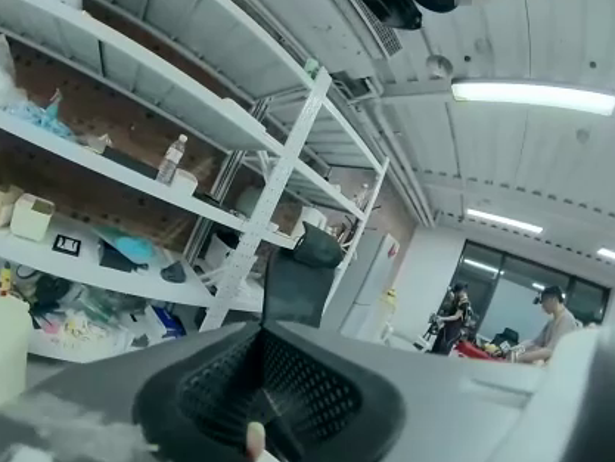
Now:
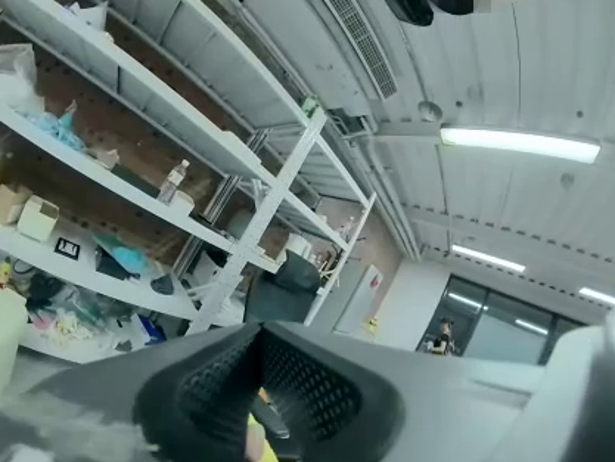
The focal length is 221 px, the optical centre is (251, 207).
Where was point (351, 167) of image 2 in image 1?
[360, 132]
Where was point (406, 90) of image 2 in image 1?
[411, 47]
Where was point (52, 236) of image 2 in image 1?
[48, 234]
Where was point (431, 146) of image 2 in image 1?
[441, 106]
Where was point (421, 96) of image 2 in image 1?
[427, 52]
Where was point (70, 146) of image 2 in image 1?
[55, 134]
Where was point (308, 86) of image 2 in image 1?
[307, 50]
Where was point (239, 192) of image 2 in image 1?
[245, 168]
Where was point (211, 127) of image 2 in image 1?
[208, 95]
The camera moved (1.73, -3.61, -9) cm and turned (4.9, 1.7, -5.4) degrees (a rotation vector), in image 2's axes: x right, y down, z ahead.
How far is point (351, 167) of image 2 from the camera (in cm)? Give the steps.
Same point in image 1: (360, 132)
Lens distortion: too large to triangulate
Depth by eye ≈ 257.3 cm
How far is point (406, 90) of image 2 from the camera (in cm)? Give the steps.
Same point in image 1: (411, 47)
Lens distortion: too large to triangulate
Depth by eye ≈ 153.4 cm
